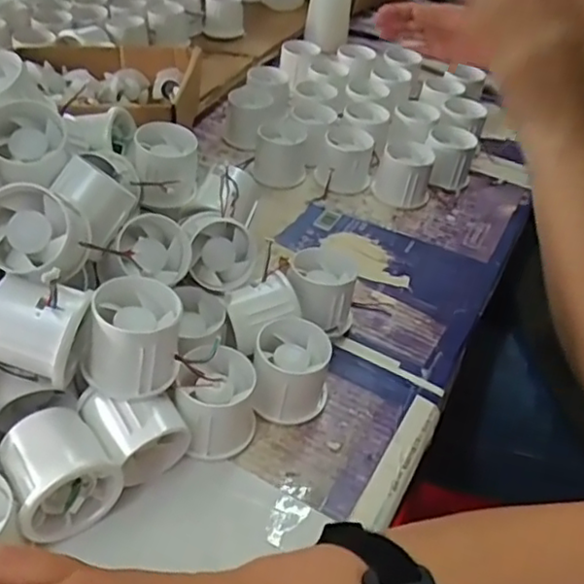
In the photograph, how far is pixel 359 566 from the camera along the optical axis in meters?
0.29

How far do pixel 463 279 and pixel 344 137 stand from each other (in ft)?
0.65

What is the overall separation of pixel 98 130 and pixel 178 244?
0.14 meters

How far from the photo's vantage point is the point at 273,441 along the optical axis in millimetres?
436

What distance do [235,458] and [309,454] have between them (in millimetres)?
49

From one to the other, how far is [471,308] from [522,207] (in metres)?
0.17

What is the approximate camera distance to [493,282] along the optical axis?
59.9cm

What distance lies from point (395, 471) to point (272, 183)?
0.34 m

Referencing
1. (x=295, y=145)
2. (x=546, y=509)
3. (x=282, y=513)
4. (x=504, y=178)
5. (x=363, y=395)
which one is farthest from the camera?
(x=504, y=178)

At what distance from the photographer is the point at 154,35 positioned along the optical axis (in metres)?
0.86

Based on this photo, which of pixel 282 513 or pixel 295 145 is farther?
pixel 295 145

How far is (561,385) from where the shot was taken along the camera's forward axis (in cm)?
66.2

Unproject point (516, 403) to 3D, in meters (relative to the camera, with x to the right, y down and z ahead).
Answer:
(0.227, 0.113, 0.682)

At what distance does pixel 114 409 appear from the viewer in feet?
1.24

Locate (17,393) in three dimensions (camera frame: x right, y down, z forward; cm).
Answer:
(-16.2, 5.9, 37.7)

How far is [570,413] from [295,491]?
0.36 meters

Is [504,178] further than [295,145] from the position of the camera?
Yes

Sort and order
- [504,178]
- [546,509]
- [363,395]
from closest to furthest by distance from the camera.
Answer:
[546,509], [363,395], [504,178]

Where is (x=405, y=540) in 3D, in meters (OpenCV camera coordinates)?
(0.054, 0.119, 0.322)

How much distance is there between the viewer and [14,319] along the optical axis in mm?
345

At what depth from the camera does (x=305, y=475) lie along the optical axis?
0.42 meters

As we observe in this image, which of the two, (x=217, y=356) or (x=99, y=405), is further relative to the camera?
(x=217, y=356)

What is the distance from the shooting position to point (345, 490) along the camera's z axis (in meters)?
0.41
